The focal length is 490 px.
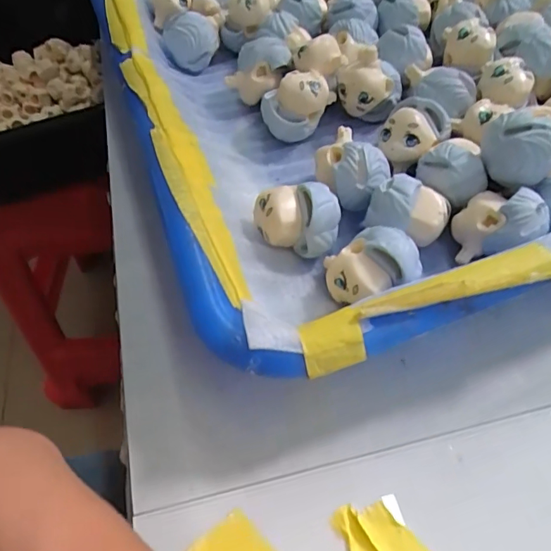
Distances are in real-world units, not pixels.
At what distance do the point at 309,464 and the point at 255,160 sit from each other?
11.7 cm

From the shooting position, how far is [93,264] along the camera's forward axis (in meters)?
0.659

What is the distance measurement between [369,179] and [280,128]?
50mm

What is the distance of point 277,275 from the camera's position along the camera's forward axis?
0.159 m

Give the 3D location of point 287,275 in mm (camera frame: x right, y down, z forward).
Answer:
(4, 0, 161)

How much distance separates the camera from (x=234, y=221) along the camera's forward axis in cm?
16.5

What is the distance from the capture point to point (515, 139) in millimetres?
154

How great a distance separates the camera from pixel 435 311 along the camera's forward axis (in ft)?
0.413

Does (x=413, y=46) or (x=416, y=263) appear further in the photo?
(x=413, y=46)

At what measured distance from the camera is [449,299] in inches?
4.91

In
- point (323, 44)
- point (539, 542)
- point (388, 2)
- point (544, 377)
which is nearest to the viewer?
point (539, 542)

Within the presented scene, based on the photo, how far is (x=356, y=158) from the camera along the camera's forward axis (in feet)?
0.539

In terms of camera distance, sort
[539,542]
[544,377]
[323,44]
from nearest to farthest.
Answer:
[539,542], [544,377], [323,44]

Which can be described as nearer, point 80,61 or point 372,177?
point 372,177

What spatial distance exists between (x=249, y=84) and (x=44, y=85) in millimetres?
385

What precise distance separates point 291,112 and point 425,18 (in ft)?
0.309

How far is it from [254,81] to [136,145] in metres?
0.060

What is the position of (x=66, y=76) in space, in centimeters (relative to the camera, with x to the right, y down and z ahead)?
(-22.3, -21.2, 52.6)

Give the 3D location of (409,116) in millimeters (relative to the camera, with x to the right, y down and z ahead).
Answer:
(48, -57, 176)

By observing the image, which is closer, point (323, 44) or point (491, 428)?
point (491, 428)

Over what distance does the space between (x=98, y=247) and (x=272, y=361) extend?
56.6cm

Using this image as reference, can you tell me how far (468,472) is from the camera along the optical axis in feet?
0.430

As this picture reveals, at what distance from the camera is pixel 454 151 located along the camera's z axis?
16.3 cm
